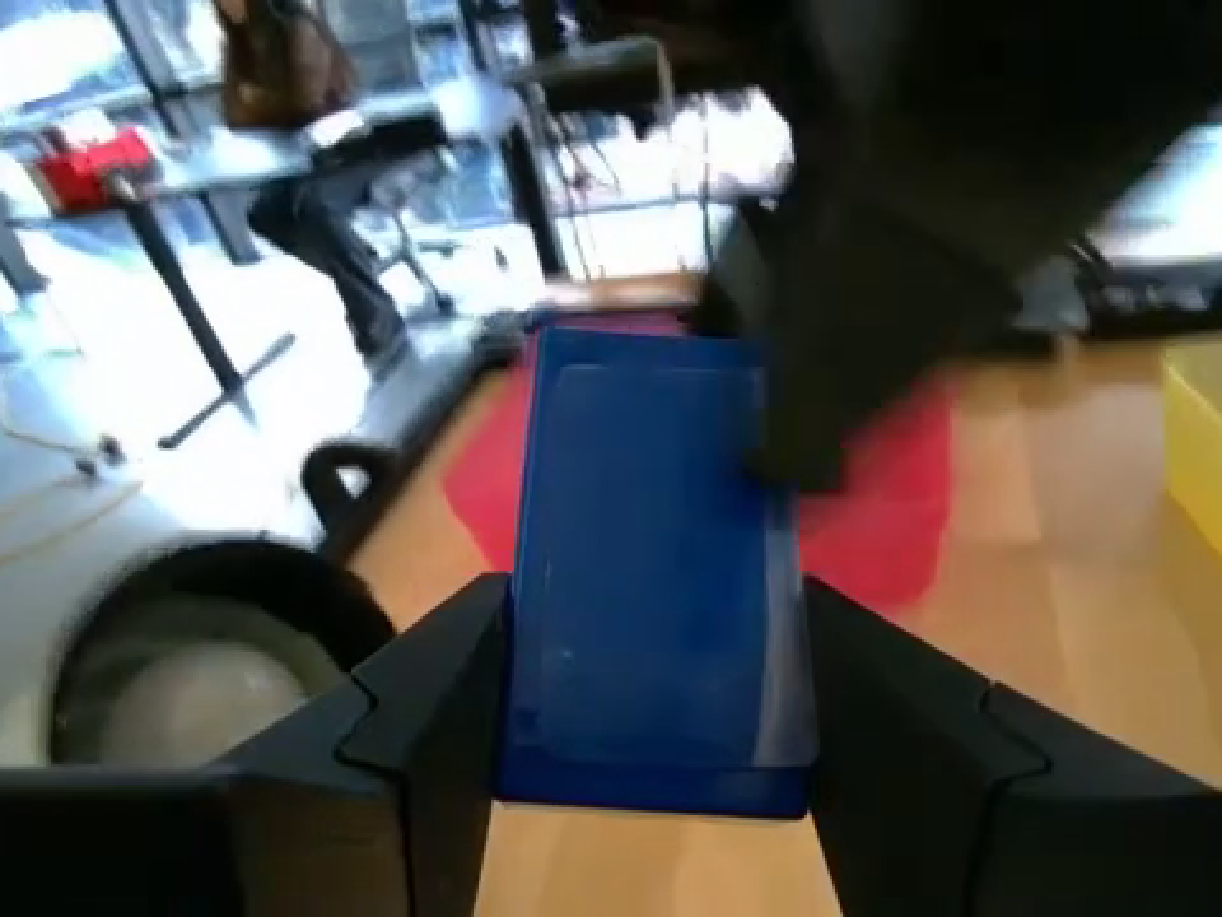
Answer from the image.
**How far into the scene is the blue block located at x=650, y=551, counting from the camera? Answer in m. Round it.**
It's roughly 0.10 m from the lens.

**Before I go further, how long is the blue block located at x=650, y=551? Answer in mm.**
About 61 mm, I think.

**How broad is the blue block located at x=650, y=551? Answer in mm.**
roughly 34 mm

